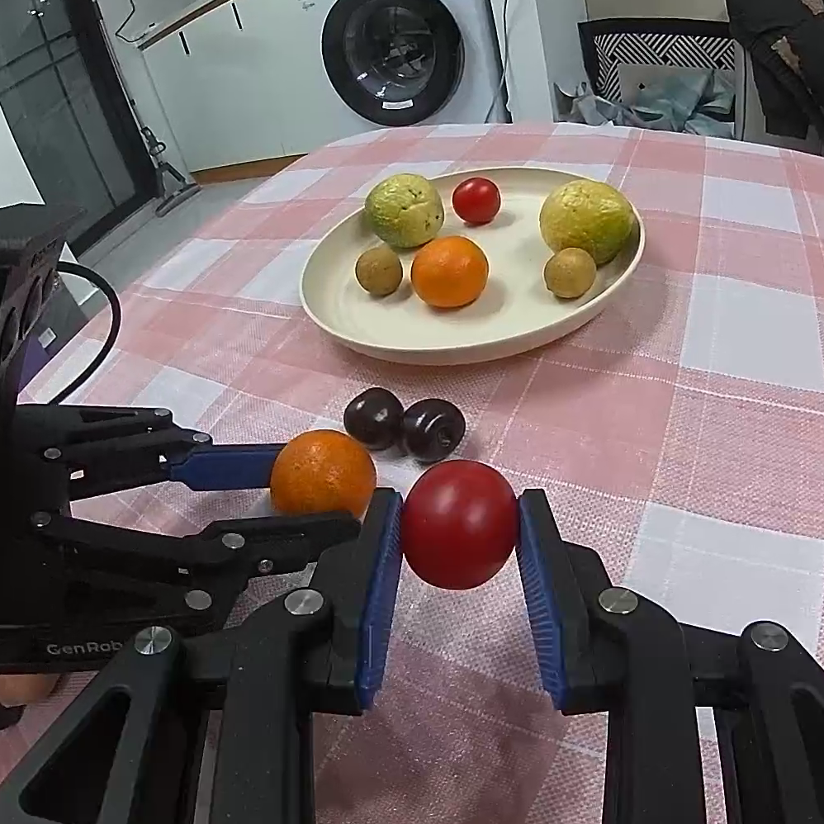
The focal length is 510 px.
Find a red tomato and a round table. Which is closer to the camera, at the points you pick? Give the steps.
Red tomato: at (457, 523), depth ≈ 11.1 cm
Round table: at (804, 390), depth ≈ 19.6 cm
Depths: 11.1 < 19.6
Closer to the camera: red tomato
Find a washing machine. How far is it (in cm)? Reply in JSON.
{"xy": [400, 51], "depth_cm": 149.8}
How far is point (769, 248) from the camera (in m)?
0.274
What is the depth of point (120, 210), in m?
2.264
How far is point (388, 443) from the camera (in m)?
0.217
